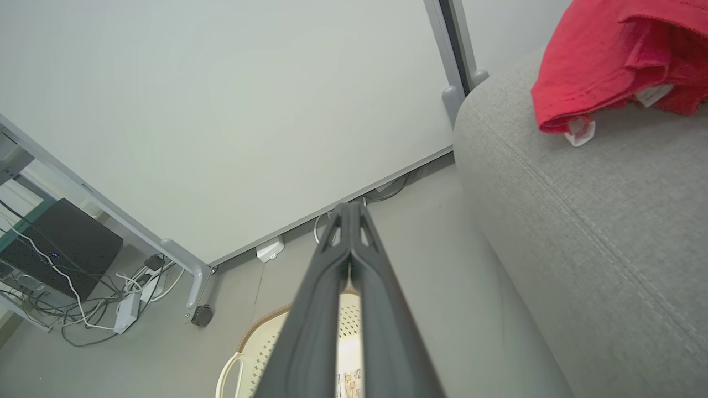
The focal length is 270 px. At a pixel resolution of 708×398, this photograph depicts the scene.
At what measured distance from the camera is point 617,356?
6.58 inches

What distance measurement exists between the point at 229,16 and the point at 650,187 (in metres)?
0.667

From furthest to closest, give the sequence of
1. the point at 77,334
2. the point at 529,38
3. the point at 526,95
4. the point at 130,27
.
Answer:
the point at 77,334
the point at 529,38
the point at 130,27
the point at 526,95

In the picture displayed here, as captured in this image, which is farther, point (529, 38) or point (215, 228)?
point (215, 228)

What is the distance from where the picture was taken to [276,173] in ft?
2.458

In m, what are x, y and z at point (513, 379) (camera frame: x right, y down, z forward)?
(0.253, 0.286, 0.410)

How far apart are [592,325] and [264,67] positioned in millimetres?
659

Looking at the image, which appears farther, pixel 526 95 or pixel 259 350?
pixel 259 350

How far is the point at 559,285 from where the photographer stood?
220mm

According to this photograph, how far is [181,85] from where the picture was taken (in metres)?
0.589

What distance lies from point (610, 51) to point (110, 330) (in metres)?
1.657

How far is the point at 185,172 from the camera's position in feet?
2.349

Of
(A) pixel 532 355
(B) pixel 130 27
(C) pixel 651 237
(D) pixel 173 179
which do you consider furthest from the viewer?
(D) pixel 173 179

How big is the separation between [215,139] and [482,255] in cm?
68.4

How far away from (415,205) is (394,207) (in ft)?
0.217

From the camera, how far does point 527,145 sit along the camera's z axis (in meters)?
0.271

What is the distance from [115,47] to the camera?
0.531 m

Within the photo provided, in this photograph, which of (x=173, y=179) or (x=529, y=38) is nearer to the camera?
(x=529, y=38)

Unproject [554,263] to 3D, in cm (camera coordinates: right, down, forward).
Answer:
(17.3, 5.7, 22.4)

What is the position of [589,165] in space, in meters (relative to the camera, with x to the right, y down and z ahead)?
(0.193, -0.026, 0.212)

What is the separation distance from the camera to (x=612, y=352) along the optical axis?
6.71 inches

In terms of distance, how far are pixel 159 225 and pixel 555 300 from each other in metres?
0.966

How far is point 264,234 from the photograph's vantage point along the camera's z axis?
87.9 cm
